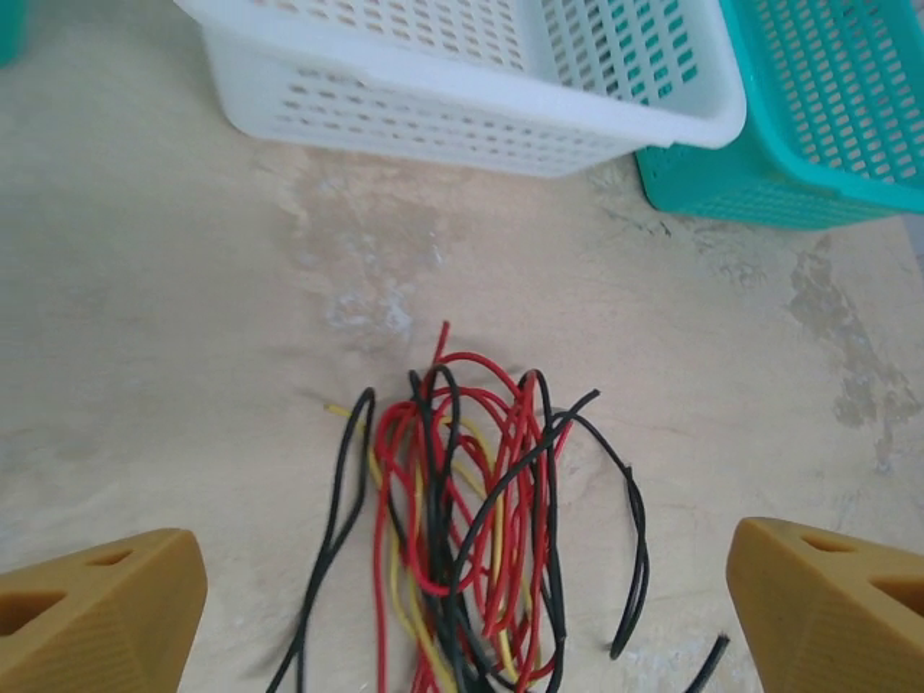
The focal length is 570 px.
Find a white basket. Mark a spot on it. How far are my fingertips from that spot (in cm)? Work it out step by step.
Where the fingertips would meet: pixel (461, 548), depth ≈ 9.4 cm
White basket: pixel (534, 87), depth ≈ 20.5 cm
Forward = object depth - fingertip depth = 20.5 - 9.4 = 11.1 cm
Right of the fingertips ≈ 2.8 cm
Down from the fingertips ≈ -12.8 cm
Total distance = √(forward² + right² + down²) = √(11.1² + 2.8² + (-12.8)²) = 17.2 cm
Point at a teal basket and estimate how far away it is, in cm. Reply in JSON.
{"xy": [806, 165], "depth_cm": 28.5}
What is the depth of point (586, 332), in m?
0.33
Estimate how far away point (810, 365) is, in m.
0.42
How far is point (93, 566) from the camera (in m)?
0.08
